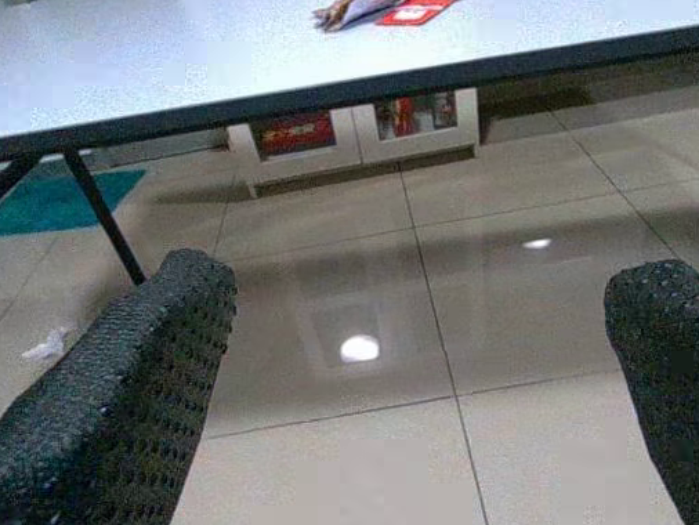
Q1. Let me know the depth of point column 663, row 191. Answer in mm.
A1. 1229 mm

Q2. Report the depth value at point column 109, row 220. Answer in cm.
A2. 118.9 cm

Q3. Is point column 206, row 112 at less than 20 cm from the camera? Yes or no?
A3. No

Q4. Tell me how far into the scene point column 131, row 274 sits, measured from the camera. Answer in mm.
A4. 1261 mm

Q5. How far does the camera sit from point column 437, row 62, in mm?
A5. 427 mm

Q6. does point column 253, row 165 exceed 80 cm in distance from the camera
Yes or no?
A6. Yes

